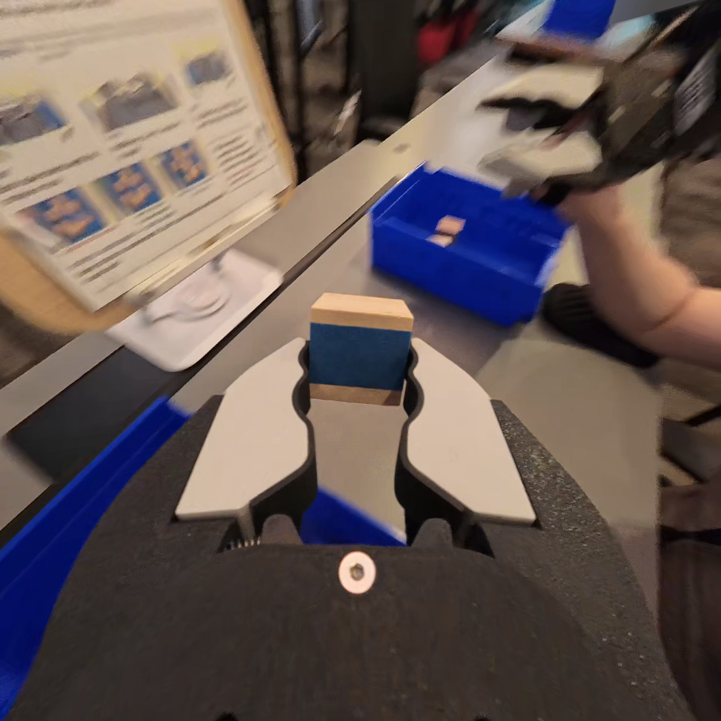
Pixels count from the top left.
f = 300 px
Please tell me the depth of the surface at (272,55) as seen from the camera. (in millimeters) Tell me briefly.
It's 1980mm away.
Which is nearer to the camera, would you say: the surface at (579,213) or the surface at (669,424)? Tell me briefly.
The surface at (579,213) is closest.
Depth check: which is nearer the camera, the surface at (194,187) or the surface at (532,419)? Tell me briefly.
The closer one is the surface at (194,187).
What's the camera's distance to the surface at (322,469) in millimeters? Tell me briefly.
351mm or so.
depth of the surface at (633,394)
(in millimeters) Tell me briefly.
The camera is 440mm from the surface at (633,394).
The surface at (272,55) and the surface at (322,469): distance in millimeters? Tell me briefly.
Approximately 2728mm.
